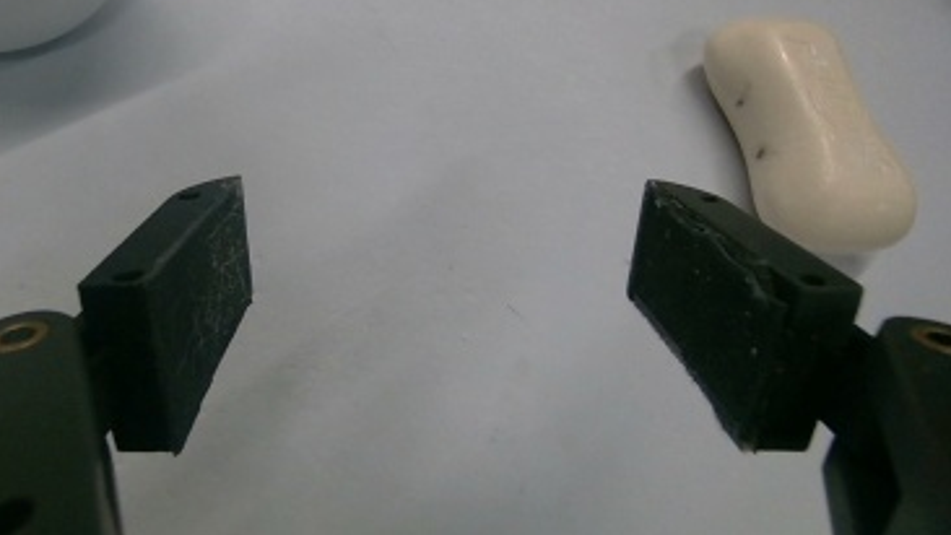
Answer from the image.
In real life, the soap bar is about 92 mm long.
